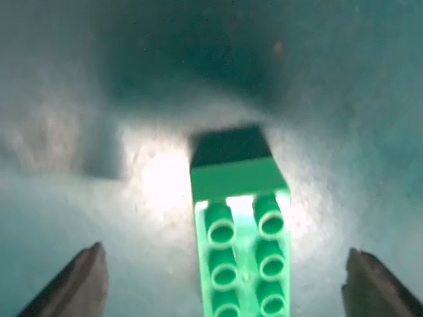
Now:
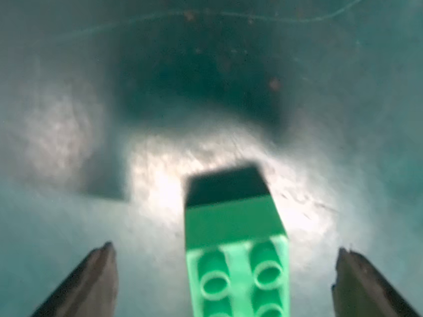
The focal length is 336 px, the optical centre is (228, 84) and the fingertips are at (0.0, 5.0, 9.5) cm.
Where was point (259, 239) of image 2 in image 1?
[263, 192]
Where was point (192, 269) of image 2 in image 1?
[199, 220]
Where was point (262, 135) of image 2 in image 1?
[265, 98]
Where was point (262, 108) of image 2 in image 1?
[266, 71]
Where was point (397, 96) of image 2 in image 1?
[391, 62]
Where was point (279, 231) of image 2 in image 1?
[282, 186]
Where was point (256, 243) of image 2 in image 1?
[260, 196]
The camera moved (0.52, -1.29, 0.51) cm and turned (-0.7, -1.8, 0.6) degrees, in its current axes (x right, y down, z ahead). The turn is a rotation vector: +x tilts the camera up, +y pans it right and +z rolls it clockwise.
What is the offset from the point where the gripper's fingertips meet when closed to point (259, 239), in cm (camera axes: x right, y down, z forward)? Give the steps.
In image 1: (263, 192)
Lens distortion: small
Corrected for the turn = (263, 192) rotated by (0.7, 1.8, -0.6) degrees = (275, 187)
Shift in y = 187 - 239 = -52 px
Pixels from centre = 187 - 84 = 103 px
Depth = (focal length × move down - pixels from centre × move ahead) / shift = (336 × (-1.29) - 103 × 0.51) / (-52) = (-433.44 - 52.53) / (-52) = -485.97 / (-52) = 9.3 cm
Right of the camera ≈ 0.9 cm
Down from the camera ≈ 4.0 cm
Offset = (right, down, depth) - fingertips = (0.9, 4.0, 9.3) - (0.0, 5.0, 9.5) = (0.9, -1.0, -0.2) cm
Between the fingers? yes
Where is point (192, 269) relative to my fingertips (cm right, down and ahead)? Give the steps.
In image 1: (199, 220)
Lens distortion: small
Corrected for the turn = (199, 220) rotated by (0.7, 1.8, -0.6) degrees = (211, 215)
Shift in y = 215 - 269 = -54 px
Pixels from centre = 215 - 84 = 131 px
Depth = (focal length × move down - pixels from centre × move ahead) / shift = (336 × (-1.29) - 131 × 0.51) / (-54) = (-433.44 - 66.81) / (-54) = -500.25 / (-54) = 9.3 cm
Right of the camera ≈ -1.0 cm
Down from the camera ≈ 4.8 cm
Offset = (right, down, depth) - fingertips = (-1.0, 4.8, 9.3) - (0.0, 5.0, 9.5) = (-1.0, -0.2, -0.2) cm
Between the fingers? yes
